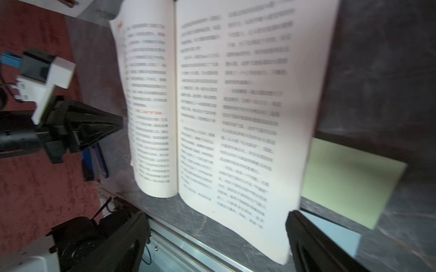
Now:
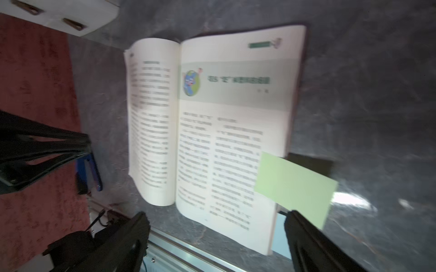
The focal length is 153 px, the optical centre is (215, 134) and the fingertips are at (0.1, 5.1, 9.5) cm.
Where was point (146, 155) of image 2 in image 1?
[142, 146]
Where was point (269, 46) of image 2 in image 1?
out of view
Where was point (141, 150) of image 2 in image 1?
[136, 141]
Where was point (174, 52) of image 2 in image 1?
[168, 10]
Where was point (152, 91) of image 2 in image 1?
[146, 63]
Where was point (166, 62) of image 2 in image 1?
[159, 22]
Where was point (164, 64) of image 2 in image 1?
[157, 26]
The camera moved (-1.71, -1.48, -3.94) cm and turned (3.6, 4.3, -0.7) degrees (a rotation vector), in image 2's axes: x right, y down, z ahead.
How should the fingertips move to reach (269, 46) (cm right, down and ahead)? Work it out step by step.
In image 1: out of view, so can't triangulate
Depth by eye ≈ 17.7 cm
Right of the camera ≈ 6.3 cm
Down from the camera ≈ -9.5 cm
From the fingertips = (right, down, depth) − fingertips = (6.3, -9.5, 17.7) − (0.1, 5.1, 9.5) = (6.2, -14.6, 8.2) cm
Between the fingers? no
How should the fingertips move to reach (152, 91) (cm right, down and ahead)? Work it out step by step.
In image 1: (146, 63)
Lens distortion: small
Without the rotation = (146, 63) rotated by (-3.6, -4.3, 0.7) degrees = (135, 71)
Parallax in y = 71 − 91 = -20 px
Pixels from centre = 71 − 134 = -63 px
Depth = (focal length × move down − pixels from centre × move ahead) ÷ parallax = (153 × (-1.48) − (-63) × (-3.94)) ÷ (-20) = (-226.44 − 248.22) ÷ (-20) = -474.66 ÷ (-20) = 23.7 cm
Right of the camera ≈ -9.6 cm
Down from the camera ≈ -6.2 cm
From the fingertips = (right, down, depth) − fingertips = (-9.6, -6.2, 23.7) − (0.1, 5.1, 9.5) = (-9.7, -11.3, 14.2) cm
Between the fingers? no
